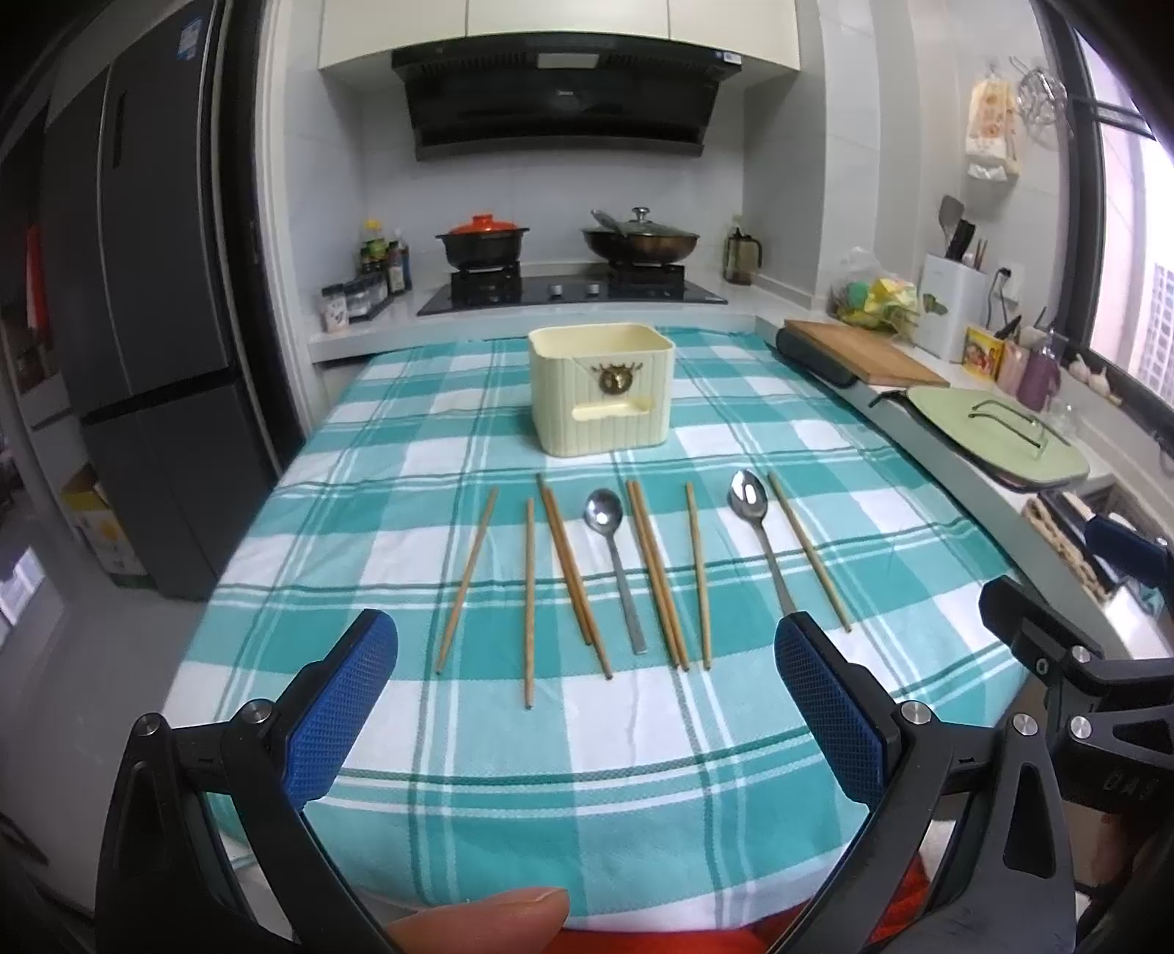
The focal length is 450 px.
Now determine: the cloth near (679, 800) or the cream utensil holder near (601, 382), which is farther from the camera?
The cream utensil holder.
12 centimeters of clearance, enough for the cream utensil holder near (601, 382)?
Nope.
